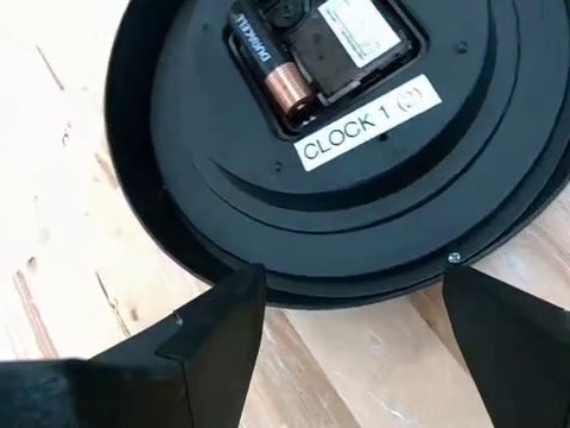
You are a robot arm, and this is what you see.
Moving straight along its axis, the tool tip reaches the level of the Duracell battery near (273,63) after 67 millimeters.
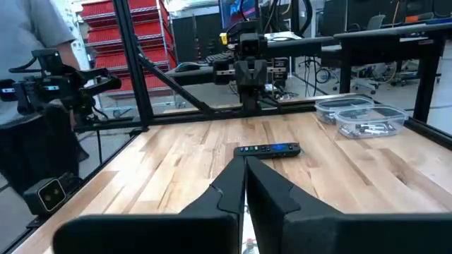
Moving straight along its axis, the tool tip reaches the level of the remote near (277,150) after 325 millimeters.
